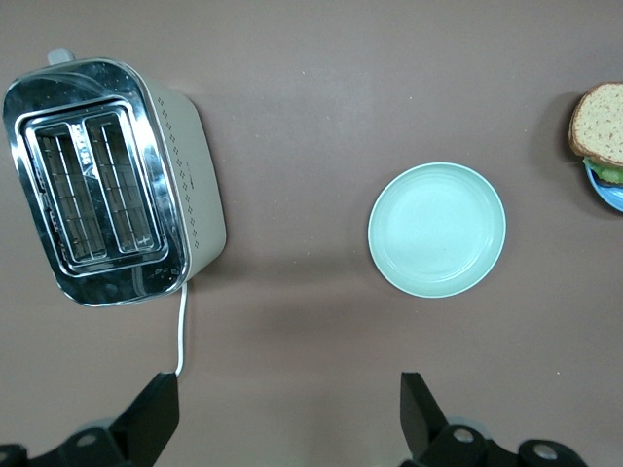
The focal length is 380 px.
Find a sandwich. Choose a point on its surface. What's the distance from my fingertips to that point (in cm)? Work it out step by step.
Where the fingertips would meet: at (291, 380), depth: about 16.4 cm
Sandwich: at (596, 128), depth: about 49.9 cm
Ahead = object depth - fingertip depth = 49.9 - 16.4 = 33.5 cm
Right of the fingertips: about 38.6 cm
Down from the fingertips: about -20.8 cm
Straight-line distance = sqrt(ahead^2 + right^2 + down^2) = sqrt(33.5^2 + 38.6^2 + (-20.8)^2) = 55.2 cm
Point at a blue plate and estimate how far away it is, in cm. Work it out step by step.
Pixel: (438, 219)
Opposite edges: (368, 230), (505, 230)
Span in pixels = 505 - 368 = 137 px
Actual span: about 20.0 cm
Depth = focal length * actual span / span in pixels = 380 * 20.0 / 137 = 55.5 cm
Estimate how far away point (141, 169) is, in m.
0.376
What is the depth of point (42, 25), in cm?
52.8
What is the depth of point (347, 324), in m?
0.596
